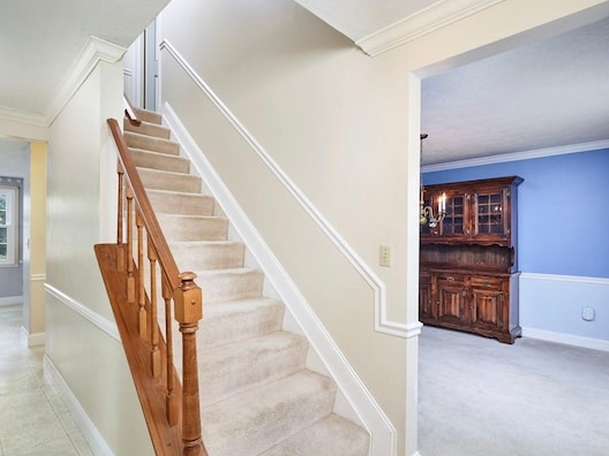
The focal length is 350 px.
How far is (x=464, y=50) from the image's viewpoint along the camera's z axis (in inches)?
63.3

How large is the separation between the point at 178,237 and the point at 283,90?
135 centimetres

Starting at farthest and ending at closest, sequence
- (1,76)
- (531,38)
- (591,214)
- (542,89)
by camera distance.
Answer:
(591,214) > (542,89) > (1,76) > (531,38)

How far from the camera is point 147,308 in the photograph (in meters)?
1.66

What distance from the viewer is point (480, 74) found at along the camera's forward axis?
2.61 metres

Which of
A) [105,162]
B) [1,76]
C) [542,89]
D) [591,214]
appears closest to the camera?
[105,162]

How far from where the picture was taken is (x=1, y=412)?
2.51 metres

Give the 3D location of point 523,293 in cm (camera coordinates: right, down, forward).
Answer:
(292, 87, 478)

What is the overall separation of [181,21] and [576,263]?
546cm

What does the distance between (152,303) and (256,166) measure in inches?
61.2

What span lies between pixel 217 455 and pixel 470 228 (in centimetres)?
444

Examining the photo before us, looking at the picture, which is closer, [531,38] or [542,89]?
[531,38]

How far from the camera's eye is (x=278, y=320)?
2.40 meters

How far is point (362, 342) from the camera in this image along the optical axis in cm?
199

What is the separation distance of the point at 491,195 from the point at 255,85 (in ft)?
11.6

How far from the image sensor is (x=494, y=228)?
15.6 feet

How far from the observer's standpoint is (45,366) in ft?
10.5

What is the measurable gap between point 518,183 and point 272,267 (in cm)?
386

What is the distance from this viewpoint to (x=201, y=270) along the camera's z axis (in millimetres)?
2509

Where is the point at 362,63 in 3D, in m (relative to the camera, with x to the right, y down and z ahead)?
(0.33, -0.94, 2.02)

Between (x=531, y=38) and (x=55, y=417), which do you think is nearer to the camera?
(x=531, y=38)

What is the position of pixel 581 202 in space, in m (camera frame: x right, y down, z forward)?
(3.34, -0.31, 4.34)
